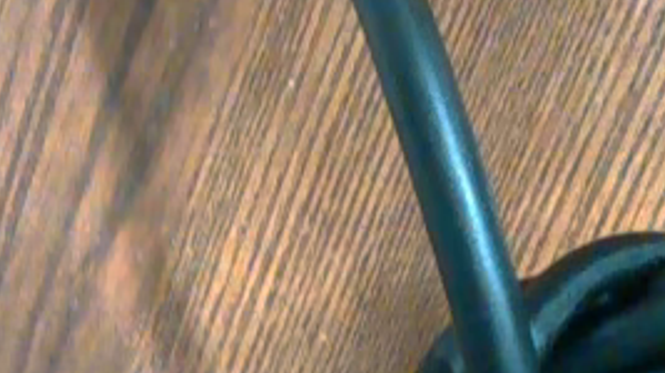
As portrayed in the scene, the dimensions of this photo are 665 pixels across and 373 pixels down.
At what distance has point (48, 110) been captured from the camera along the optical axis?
0.157 m

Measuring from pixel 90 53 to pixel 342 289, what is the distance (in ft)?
0.199

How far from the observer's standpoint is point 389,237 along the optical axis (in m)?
0.135

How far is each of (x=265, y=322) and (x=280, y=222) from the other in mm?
17

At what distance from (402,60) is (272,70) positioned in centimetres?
7.4

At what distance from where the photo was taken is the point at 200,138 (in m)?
0.147

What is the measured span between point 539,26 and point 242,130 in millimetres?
53

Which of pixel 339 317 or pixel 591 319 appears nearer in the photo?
pixel 591 319

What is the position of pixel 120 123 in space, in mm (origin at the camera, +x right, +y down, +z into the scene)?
(-36, -10, 152)

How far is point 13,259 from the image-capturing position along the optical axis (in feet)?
0.521

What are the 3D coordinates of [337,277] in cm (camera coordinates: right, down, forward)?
(0.1, 1.5, 13.8)

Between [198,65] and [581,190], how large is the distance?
68 mm

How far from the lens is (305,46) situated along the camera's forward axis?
5.55 inches

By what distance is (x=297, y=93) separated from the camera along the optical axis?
141 millimetres

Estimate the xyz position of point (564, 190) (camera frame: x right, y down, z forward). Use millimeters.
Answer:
(37, 0, 126)

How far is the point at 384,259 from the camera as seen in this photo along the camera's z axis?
13.5 cm

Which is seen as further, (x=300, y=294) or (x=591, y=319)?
(x=300, y=294)

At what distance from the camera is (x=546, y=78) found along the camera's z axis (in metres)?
0.127

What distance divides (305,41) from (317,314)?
0.150 ft

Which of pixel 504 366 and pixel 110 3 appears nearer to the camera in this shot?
pixel 504 366

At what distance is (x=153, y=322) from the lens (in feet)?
0.490
